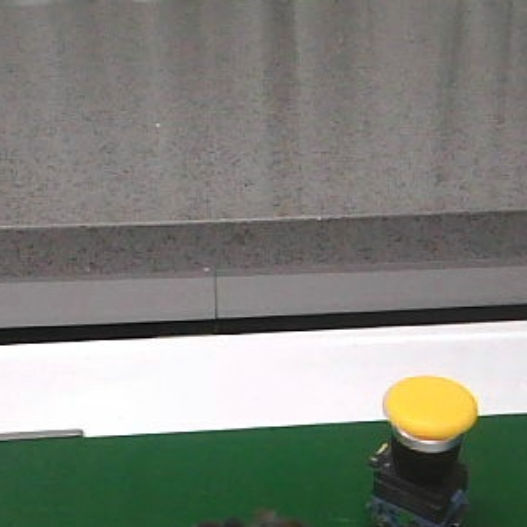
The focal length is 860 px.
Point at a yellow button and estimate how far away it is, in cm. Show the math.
Position in the image: (427, 406)
Opposite edges: (385, 408), (476, 408)
Apparent size = 476 - 385 = 91 px
True size ≈ 3.7 cm
Depth = focal length × true size / apparent size = 860 × 3.7 / 91 = 35.0 cm
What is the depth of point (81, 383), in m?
0.61
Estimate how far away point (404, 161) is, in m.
0.67
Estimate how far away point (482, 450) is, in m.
0.44
